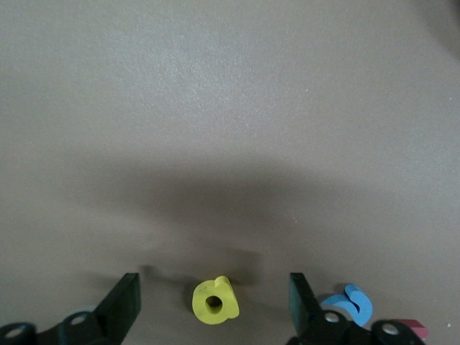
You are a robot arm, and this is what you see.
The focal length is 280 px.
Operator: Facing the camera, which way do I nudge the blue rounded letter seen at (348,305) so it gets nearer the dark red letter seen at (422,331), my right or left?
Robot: left
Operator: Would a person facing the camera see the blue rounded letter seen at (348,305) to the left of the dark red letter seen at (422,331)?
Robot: no
